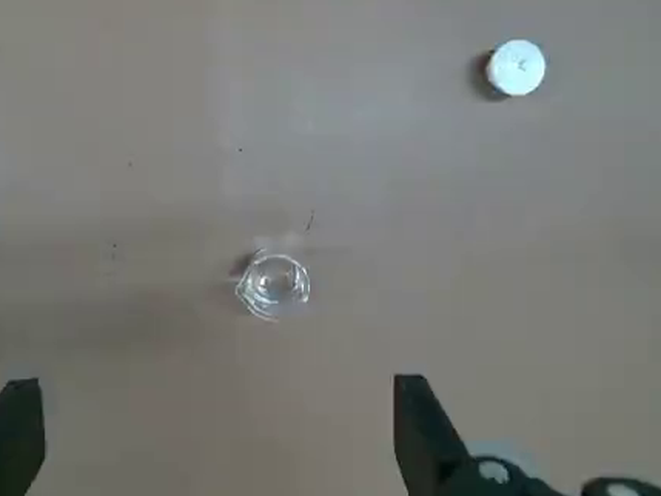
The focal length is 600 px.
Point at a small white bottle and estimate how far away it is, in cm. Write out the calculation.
Pixel: (513, 68)
Endpoints: (484, 67), (546, 67)
Span in the image = 546 - 484 = 62 px
True span ≈ 5.8 cm
Depth = focal length · true span / span in the image = 600 · 5.8 / 62 = 56.1 cm
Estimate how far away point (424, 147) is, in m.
0.585
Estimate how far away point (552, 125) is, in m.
0.583
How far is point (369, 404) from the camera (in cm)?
58.9
